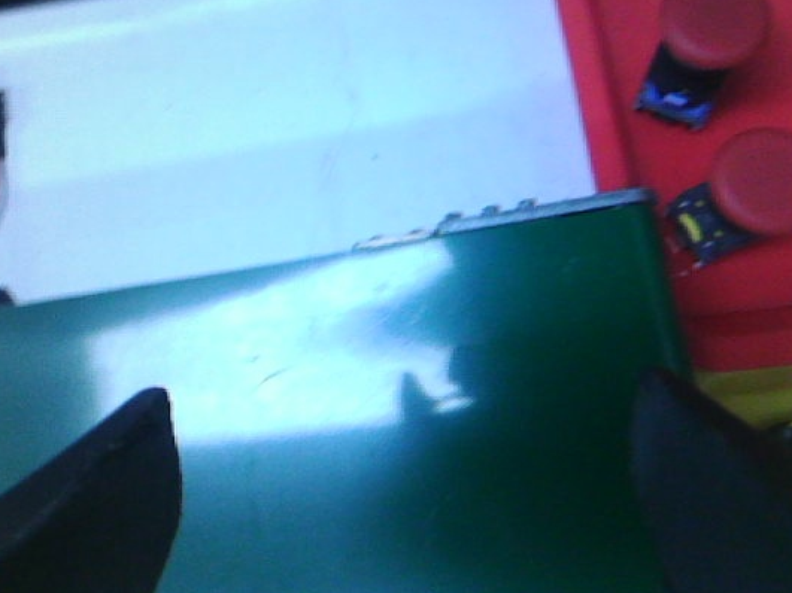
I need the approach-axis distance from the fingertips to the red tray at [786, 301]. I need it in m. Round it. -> 0.18 metres
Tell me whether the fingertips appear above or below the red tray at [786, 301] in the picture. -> below
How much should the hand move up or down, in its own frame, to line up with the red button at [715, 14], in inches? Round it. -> up 2 inches
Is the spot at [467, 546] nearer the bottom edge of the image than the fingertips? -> yes
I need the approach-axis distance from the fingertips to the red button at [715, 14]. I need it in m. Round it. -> 0.18 metres
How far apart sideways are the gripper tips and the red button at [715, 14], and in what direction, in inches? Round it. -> right 4 inches
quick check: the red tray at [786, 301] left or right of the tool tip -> right
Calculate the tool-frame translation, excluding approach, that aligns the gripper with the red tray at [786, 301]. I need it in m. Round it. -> right 0.16 metres / down 0.06 metres
